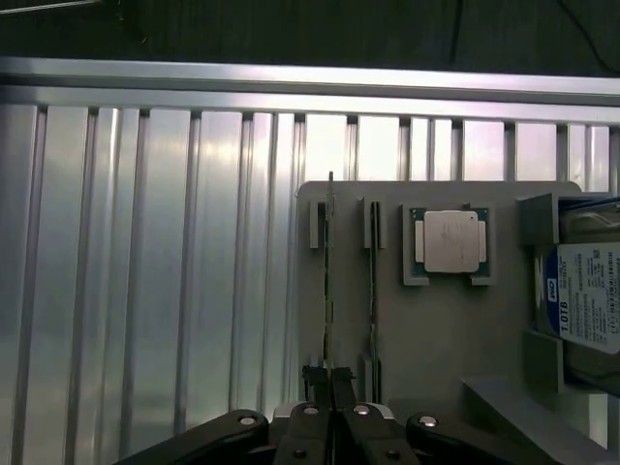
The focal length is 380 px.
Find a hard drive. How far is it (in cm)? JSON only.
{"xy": [586, 301], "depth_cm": 21.8}
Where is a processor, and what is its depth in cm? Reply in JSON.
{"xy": [449, 242], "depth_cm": 26.2}
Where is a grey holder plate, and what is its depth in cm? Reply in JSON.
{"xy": [436, 329], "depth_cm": 27.3}
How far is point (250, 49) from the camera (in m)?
1.14
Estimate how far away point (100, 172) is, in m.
0.29
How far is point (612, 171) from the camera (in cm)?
28.8
